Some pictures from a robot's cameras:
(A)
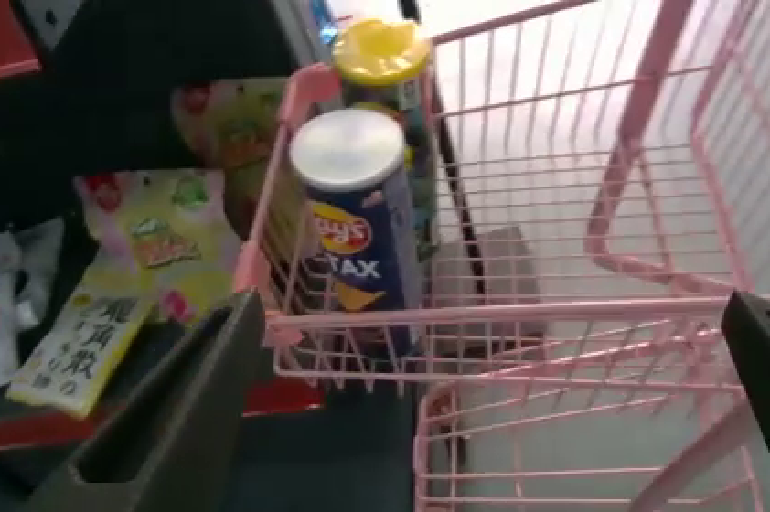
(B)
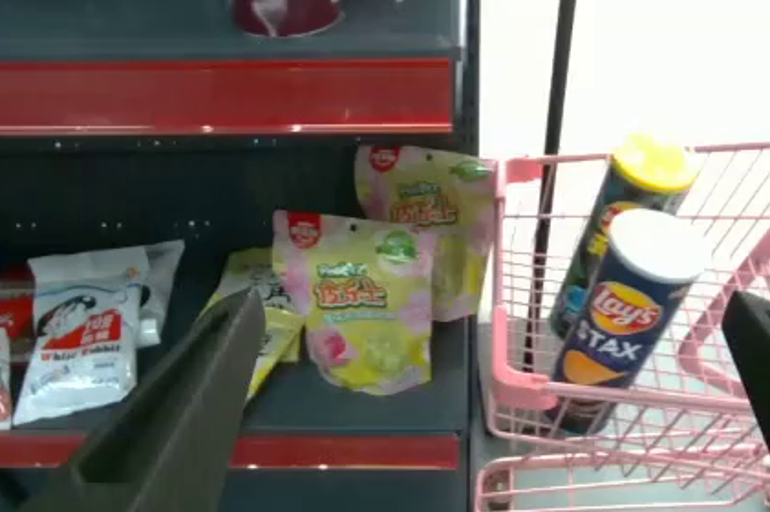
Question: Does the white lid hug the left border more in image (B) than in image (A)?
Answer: no

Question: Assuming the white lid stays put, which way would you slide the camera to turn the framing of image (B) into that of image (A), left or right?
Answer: right

